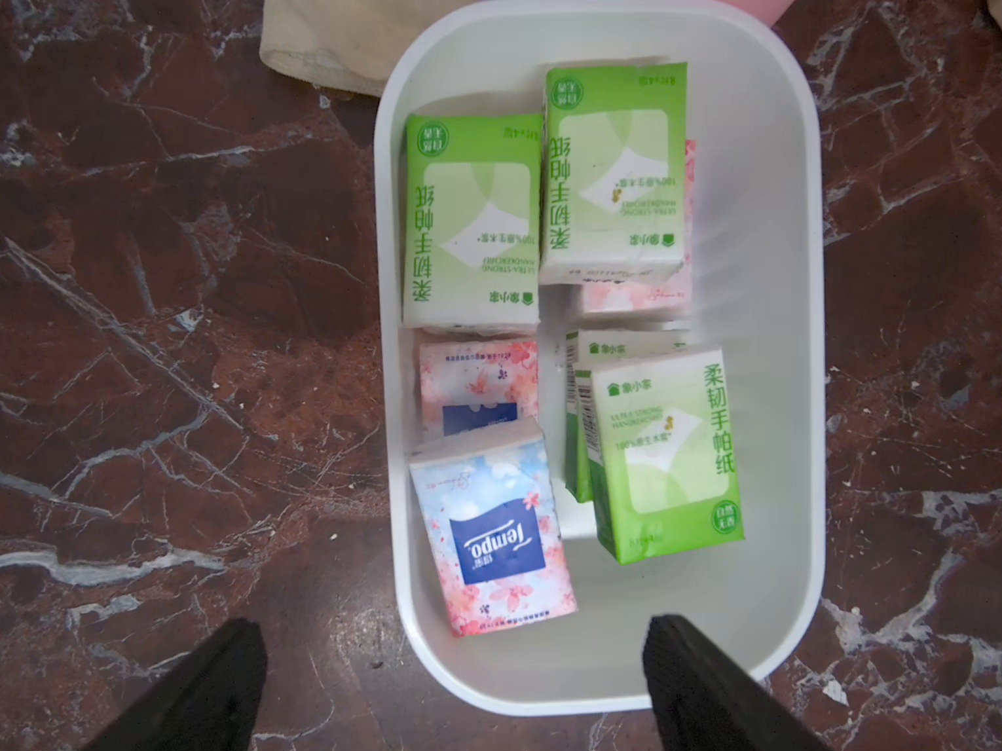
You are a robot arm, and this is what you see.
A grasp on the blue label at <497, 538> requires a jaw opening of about 0.032m.
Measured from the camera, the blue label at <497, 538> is 0.170m away.
